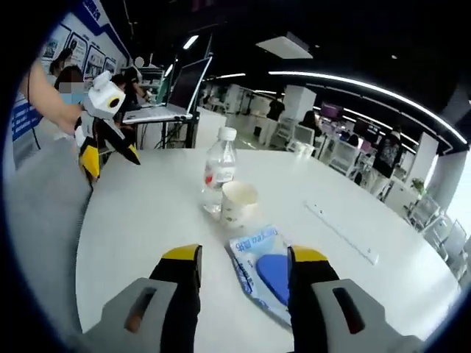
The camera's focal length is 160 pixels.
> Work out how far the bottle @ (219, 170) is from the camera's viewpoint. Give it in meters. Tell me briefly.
From where the picture was taken, the bottle @ (219, 170) is about 0.279 m away.
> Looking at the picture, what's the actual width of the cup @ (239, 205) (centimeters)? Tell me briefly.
The estimated width of the cup @ (239, 205) is 6.2 cm.
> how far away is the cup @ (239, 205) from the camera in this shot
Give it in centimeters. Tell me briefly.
The range from the camera to the cup @ (239, 205) is 25.2 cm.
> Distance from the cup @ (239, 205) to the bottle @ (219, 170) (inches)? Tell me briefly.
The distance separating the bottle @ (219, 170) and the cup @ (239, 205) is roughly 2.9 in.
